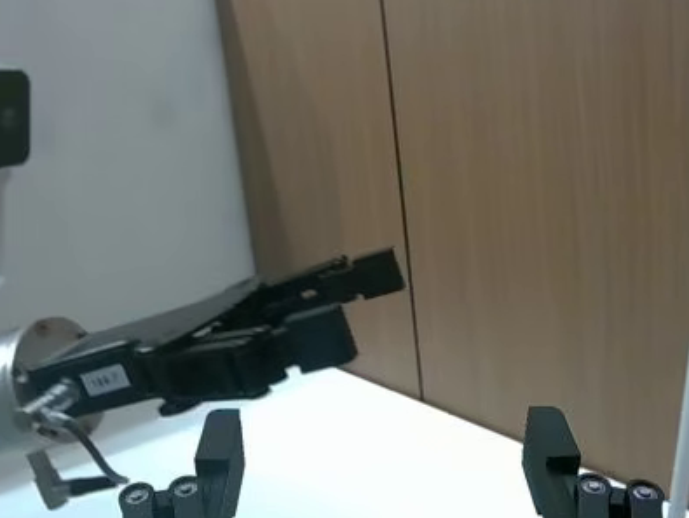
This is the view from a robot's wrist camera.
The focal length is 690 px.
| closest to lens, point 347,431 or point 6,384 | point 6,384 |
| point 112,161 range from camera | 0.876 m |
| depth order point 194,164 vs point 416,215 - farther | point 194,164 |
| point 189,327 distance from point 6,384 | 0.094 m |
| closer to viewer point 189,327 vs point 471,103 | point 189,327 |
